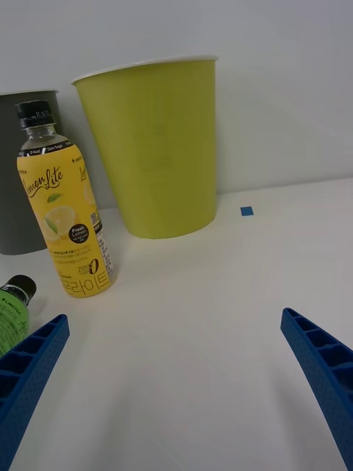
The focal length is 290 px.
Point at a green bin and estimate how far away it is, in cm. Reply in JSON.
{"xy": [158, 147], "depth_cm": 36.8}
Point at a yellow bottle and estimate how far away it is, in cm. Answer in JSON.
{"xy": [65, 213], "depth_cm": 28.5}
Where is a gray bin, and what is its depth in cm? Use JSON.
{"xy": [22, 213], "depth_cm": 43.0}
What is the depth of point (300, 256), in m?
0.34
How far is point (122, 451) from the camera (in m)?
0.18
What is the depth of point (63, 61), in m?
0.49
